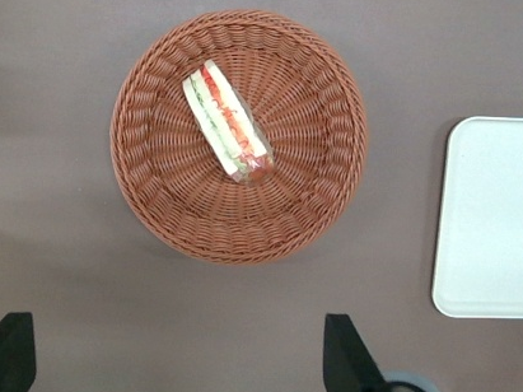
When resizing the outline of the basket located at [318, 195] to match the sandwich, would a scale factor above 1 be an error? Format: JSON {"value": "yes"}
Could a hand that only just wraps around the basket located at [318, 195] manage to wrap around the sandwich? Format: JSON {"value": "yes"}
